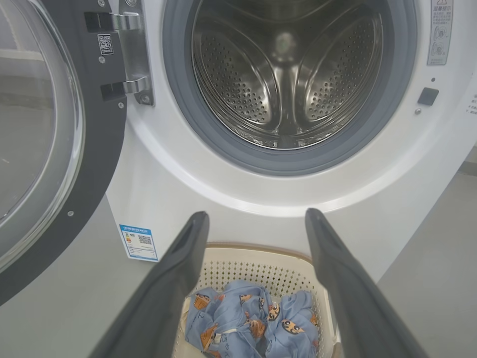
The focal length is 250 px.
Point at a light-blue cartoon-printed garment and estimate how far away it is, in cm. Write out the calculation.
Location: (291, 333)
Endpoints: (268, 324), (315, 324)
Size in the image = 315 − 268 = 47 px
Physical size ≈ 7.5 cm
Depth = focal length × physical size / size in the image = 250 × 7.5 / 47 = 39.9 cm
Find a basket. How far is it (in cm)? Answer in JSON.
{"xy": [280, 271], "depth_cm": 49.6}
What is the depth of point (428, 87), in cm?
31.4
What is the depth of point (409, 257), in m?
0.662
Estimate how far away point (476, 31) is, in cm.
26.6
